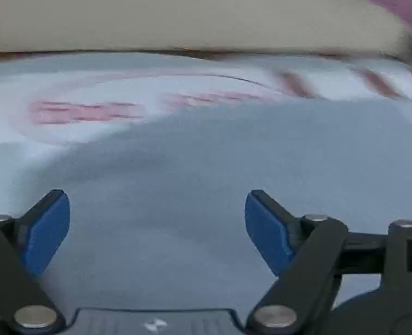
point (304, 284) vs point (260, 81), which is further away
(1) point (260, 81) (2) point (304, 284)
1
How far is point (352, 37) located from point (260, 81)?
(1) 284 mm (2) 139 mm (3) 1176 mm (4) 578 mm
2
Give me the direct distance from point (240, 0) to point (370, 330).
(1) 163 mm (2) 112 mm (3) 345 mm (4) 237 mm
3
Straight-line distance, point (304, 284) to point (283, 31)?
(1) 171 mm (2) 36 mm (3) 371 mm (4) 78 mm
3
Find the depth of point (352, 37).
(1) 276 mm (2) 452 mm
2
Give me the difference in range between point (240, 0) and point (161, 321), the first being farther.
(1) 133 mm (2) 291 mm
2
